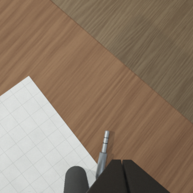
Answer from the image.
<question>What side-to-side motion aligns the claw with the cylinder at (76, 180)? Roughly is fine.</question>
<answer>4 centimeters left</answer>
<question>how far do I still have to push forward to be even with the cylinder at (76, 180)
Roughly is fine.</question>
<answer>approx. 10 centimeters</answer>
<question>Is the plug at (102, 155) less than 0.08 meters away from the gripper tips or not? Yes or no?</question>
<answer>no</answer>
